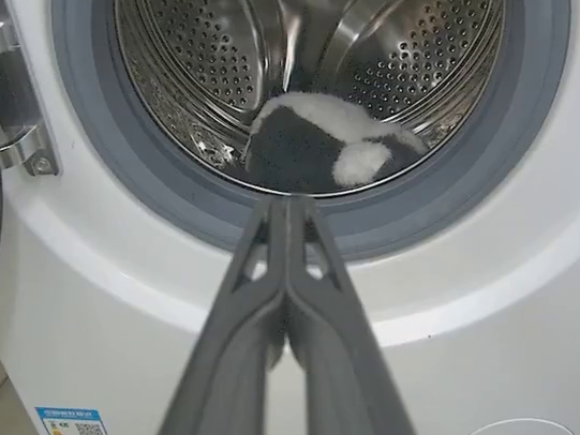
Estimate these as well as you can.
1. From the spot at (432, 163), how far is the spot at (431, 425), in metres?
It's about 0.260 metres.
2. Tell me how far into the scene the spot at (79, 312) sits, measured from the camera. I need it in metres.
Its depth is about 0.468 metres.
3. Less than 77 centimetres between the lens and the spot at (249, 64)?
yes
